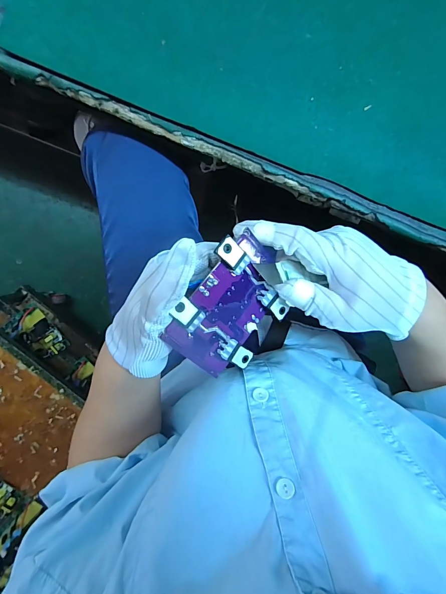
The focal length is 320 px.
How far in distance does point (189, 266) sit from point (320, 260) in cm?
9.6

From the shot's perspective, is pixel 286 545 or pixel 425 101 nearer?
pixel 286 545

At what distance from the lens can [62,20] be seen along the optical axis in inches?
11.83

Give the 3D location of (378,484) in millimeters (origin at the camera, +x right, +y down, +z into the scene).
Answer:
(101, 122, 206)

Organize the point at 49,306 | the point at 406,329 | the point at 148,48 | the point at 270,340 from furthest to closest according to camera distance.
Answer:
the point at 49,306 > the point at 270,340 > the point at 148,48 > the point at 406,329

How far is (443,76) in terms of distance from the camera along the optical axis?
1.103 feet

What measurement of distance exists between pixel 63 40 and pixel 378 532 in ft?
1.542

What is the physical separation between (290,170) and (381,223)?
0.121 metres

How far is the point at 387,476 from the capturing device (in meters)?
0.208

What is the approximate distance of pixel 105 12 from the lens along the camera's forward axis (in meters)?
0.303

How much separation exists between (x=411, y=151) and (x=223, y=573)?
0.419 meters

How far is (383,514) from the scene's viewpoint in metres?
0.195

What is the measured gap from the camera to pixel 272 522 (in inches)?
8.37

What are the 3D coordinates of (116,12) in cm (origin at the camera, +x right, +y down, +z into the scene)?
(-10.2, -27.3, 30.5)

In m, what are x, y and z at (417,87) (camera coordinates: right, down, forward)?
(0.207, -0.222, 0.336)

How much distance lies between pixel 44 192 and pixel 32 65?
30.17 inches

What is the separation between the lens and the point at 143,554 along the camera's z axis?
0.632 feet

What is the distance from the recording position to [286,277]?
24.5cm

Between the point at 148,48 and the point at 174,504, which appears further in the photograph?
the point at 148,48

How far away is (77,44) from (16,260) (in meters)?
0.887

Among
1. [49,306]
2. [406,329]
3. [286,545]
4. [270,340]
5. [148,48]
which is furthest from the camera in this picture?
[49,306]

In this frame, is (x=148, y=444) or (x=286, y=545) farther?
(x=148, y=444)

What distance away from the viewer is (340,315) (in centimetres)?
23.4
